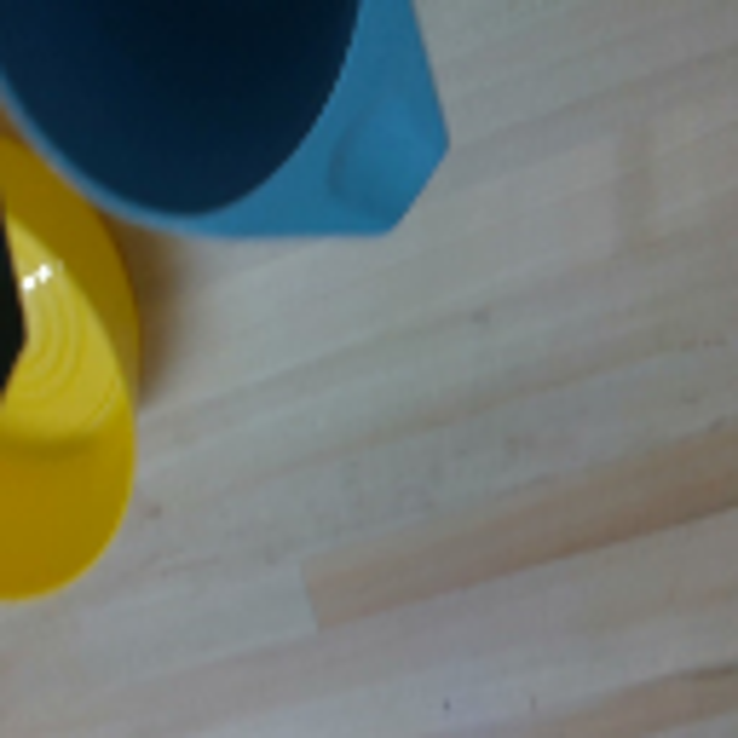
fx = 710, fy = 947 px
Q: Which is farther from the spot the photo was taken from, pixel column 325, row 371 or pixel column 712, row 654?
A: My answer is pixel column 712, row 654.
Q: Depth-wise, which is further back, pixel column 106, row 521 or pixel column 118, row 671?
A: pixel column 118, row 671
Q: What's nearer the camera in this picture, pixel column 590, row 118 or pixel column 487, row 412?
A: Should be pixel column 590, row 118.
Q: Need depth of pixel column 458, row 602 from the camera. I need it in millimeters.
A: About 339 mm.
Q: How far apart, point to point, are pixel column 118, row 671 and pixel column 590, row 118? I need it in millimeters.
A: Close to 290 mm.
